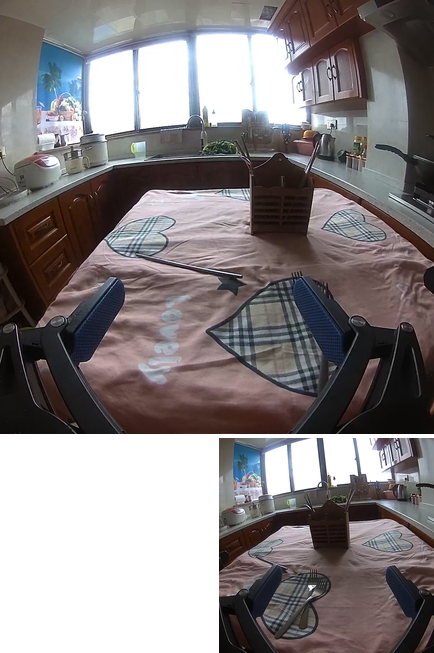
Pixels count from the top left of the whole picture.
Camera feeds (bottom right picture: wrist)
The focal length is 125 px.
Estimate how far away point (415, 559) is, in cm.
30.9
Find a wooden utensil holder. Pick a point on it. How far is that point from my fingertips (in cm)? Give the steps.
Where the fingertips would meet: pixel (334, 564), depth ≈ 12.9 cm
Wooden utensil holder: pixel (329, 532), depth ≈ 46.7 cm
Ahead = object depth - fingertip depth = 46.7 - 12.9 = 33.8 cm
Right of the fingertips ≈ -1.4 cm
Down from the fingertips ≈ -2.5 cm
Distance = √(ahead² + right² + down²) = √(33.8² + (-1.4)² + (-2.5)²) = 33.9 cm
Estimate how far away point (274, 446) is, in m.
2.04
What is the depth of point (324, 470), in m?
2.15
